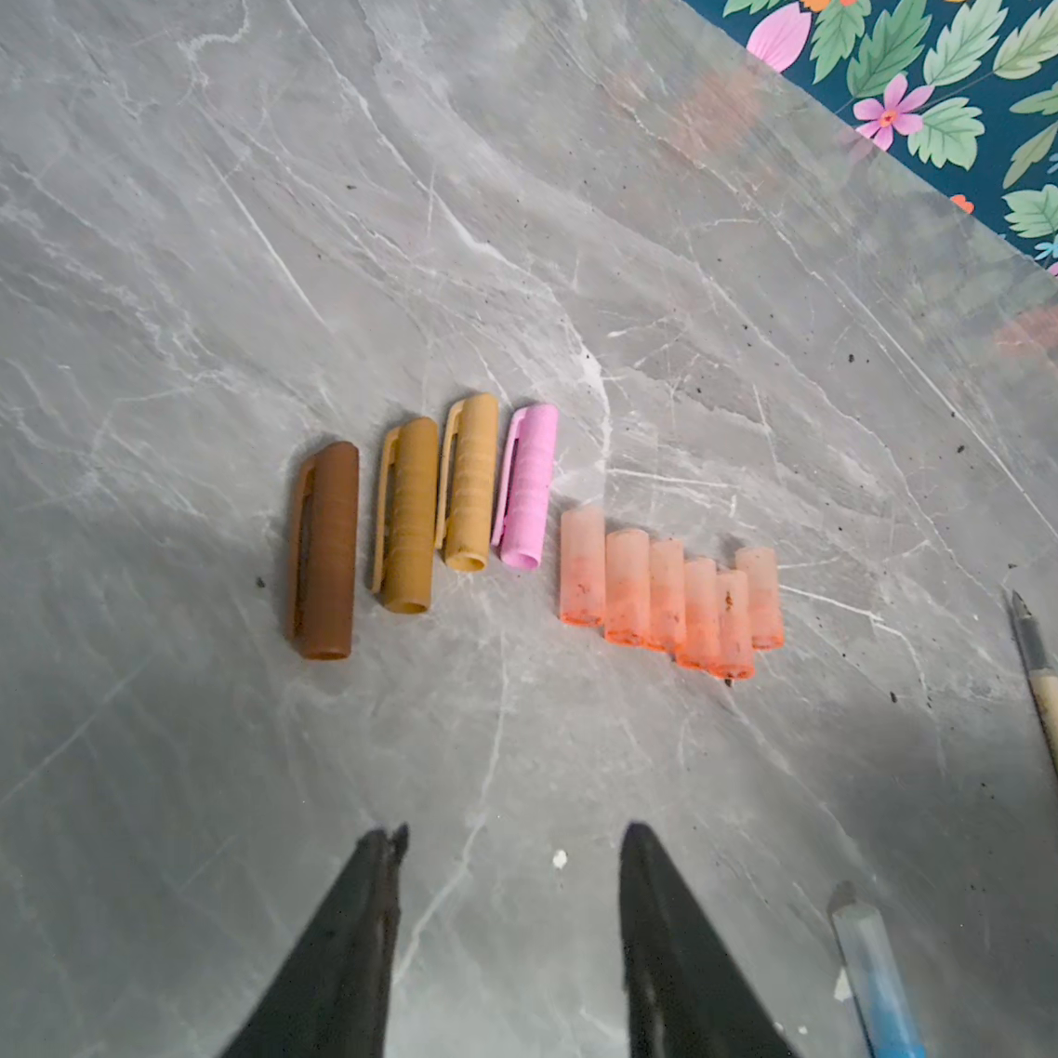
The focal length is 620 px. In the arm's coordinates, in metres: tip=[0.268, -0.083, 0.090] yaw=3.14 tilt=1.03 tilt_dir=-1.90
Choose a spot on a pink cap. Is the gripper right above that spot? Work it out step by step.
Pink cap: pixel (526, 467)
Spot straight below the gripper: (372, 854)
Error right in the image ~ 0.037 m
Error up in the image ~ 0.108 m
Image right, in the arm's axes = (cos(yaw), sin(yaw)) = (cos(3.14), sin(3.14)) = (-1.000, 0.002)
Image up, in the arm's axes = (-sin(yaw), cos(yaw)) = (-0.002, -1.000)
Move = error right * image right + error up * image up = 0.037 * (-1.000, 0.002) + 0.108 * (-0.002, -1.000) = (-0.037, -0.108) m
New position = tip + move = (0.268, -0.083) + (-0.037, -0.108) = (0.231, -0.191) m
Distance to move = sqrt((-0.037)**2 + (-0.108)**2) = 0.114 m
Lined up (within 0.02 m)? 0.114 >= 0.02, so no
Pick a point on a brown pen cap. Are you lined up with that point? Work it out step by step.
Brown pen cap: pixel (322, 521)
Spot straight below the gripper: (372, 854)
Error right in the image ~ -0.026 m
Error up in the image ~ 0.076 m
Image right, in the arm's axes = (cos(yaw), sin(yaw)) = (cos(3.14), sin(3.14)) = (-1.000, 0.002)
Image up, in the arm's axes = (-sin(yaw), cos(yaw)) = (-0.002, -1.000)
Move = error right * image right + error up * image up = -0.026 * (-1.000, 0.002) + 0.076 * (-0.002, -1.000) = (0.026, -0.076) m
New position = tip + move = (0.268, -0.083) + (0.026, -0.076) = (0.294, -0.159) m
Distance to move = sqrt(0.026**2 + (-0.076)**2) = 0.080 m
Lined up (within 0.02 m)? 0.080 >= 0.02, so no
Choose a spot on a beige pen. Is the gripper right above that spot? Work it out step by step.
Beige pen: pixel (1047, 692)
Spot straight below the gripper: (372, 854)
Error right in the image ~ 0.346 m
Error up in the image ~ 0.068 m
Image right, in the arm's axes = (cos(yaw), sin(yaw)) = (cos(3.14), sin(3.14)) = (-1.000, 0.002)
Image up, in the arm's axes = (-sin(yaw), cos(yaw)) = (-0.002, -1.000)
Move = error right * image right + error up * image up = 0.346 * (-1.000, 0.002) + 0.068 * (-0.002, -1.000) = (-0.346, -0.067) m
New position = tip + move = (0.268, -0.083) + (-0.346, -0.067) = (-0.078, -0.150) m
Distance to move = sqrt((-0.346)**2 + (-0.067)**2) = 0.352 m
Lined up (within 0.02 m)? 0.352 >= 0.02, so no
